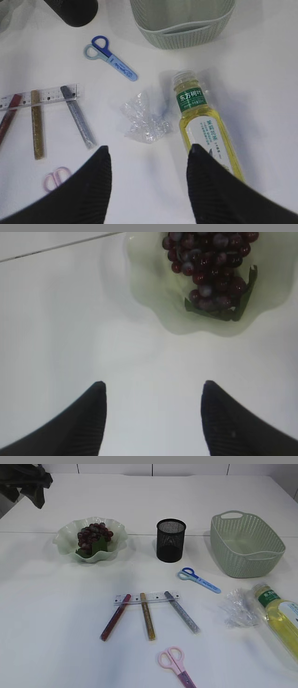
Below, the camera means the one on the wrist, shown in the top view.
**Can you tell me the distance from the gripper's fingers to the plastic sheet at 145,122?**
27 cm

